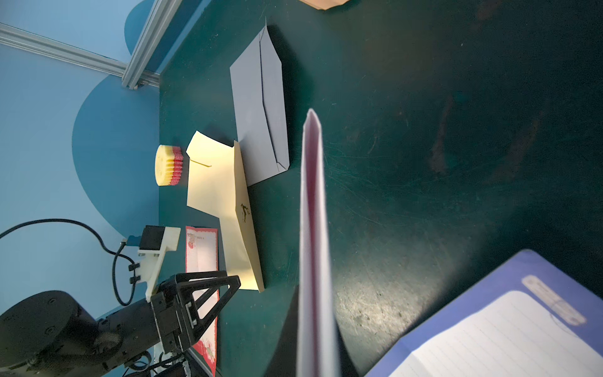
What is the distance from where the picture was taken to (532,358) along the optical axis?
0.387 ft

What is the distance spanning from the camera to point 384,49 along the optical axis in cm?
20.4

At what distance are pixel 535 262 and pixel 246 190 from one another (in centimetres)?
31.9

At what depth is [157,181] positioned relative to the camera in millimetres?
560

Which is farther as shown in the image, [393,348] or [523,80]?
[393,348]

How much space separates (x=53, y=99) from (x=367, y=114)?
83.5 centimetres

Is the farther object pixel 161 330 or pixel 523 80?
pixel 161 330

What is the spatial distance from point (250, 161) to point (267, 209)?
8.1cm

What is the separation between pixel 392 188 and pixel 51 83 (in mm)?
884

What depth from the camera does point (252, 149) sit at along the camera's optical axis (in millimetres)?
336

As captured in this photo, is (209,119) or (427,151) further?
(209,119)

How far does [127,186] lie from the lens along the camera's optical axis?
0.658m

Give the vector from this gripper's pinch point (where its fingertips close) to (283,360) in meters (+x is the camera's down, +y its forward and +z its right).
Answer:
(-0.001, -0.034, -0.006)

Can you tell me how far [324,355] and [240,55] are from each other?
410 mm

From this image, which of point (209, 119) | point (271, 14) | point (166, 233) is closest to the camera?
point (166, 233)

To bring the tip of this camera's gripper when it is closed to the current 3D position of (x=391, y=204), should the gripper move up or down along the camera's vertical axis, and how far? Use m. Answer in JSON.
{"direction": "up", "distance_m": 0.027}

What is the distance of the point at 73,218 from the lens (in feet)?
1.901

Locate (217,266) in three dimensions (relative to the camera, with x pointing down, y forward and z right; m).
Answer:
(0.159, 0.410, -0.163)

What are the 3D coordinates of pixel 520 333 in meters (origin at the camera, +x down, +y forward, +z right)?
(0.082, 0.119, 0.124)

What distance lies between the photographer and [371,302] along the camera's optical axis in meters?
0.205

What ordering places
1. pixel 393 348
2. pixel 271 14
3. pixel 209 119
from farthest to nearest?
1. pixel 209 119
2. pixel 271 14
3. pixel 393 348

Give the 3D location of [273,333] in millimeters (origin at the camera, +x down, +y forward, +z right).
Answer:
(205, 297, -39)

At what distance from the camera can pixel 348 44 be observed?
23.0 cm

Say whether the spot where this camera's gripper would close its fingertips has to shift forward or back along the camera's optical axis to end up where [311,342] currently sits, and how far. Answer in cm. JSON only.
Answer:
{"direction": "back", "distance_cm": 2.8}

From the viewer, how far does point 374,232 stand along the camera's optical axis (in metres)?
0.205

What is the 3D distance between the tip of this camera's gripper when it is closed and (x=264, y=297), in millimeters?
252

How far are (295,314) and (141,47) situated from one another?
2.468 feet
